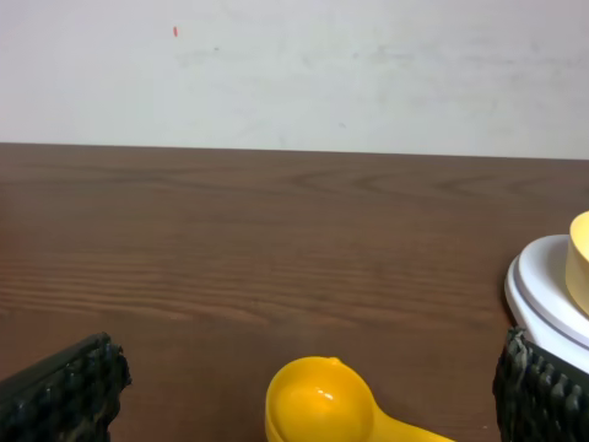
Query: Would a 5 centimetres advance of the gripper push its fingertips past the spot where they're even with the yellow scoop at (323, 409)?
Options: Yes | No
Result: No
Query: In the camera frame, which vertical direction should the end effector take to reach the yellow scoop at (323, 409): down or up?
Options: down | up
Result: down
